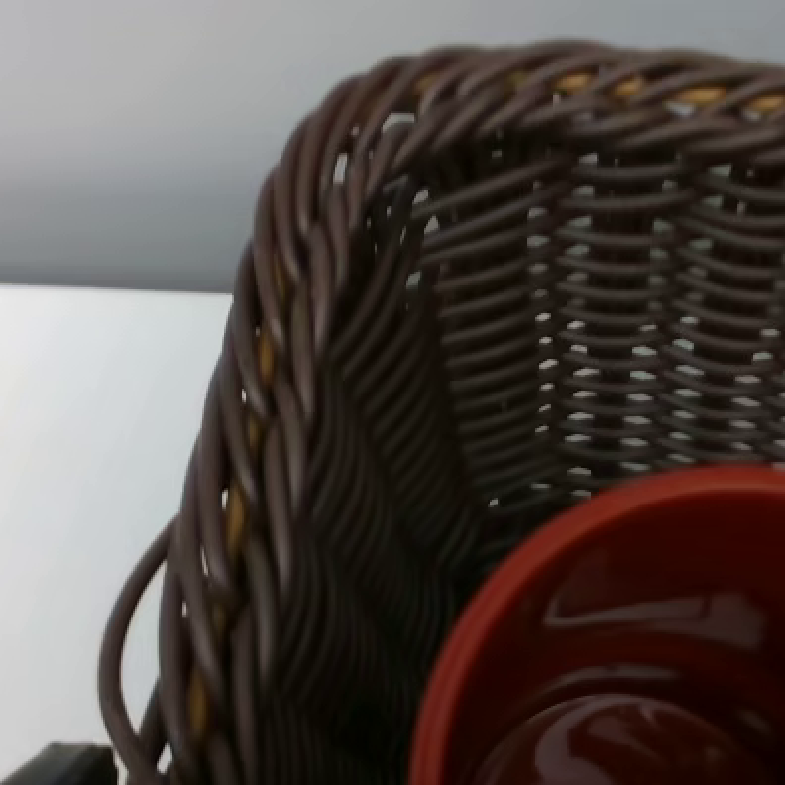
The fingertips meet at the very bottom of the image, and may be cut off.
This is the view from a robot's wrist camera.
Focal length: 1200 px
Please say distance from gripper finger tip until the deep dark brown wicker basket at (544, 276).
0.103 metres

